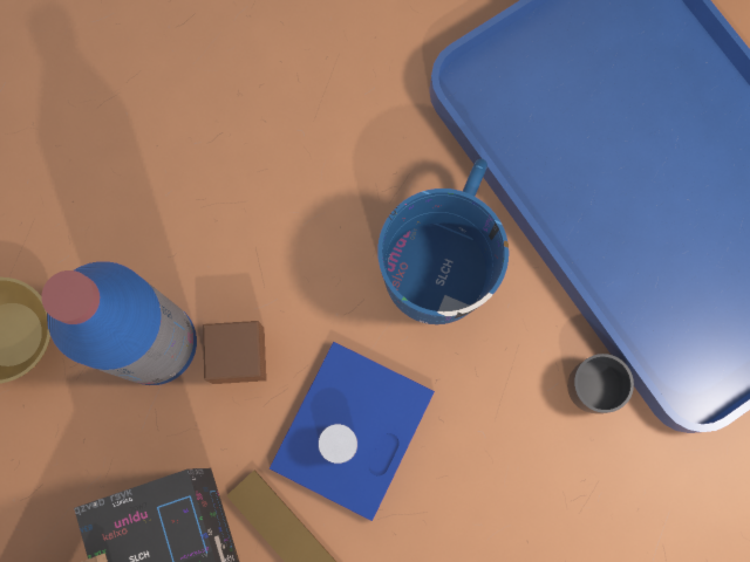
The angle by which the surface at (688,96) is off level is 0°.
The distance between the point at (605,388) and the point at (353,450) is 20.8 cm.
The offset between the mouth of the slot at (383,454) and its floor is 0.3 cm.
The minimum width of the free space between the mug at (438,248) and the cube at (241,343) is 10.1 cm.
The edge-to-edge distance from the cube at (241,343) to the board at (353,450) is 3.4 cm.
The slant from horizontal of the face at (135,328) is 64°.
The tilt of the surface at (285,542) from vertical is 90°.
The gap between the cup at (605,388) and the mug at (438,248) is 8.8 cm.
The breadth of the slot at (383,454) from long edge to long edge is 1.6 cm.
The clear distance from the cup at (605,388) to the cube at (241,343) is 23.9 cm.
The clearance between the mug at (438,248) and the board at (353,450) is 4.5 cm.
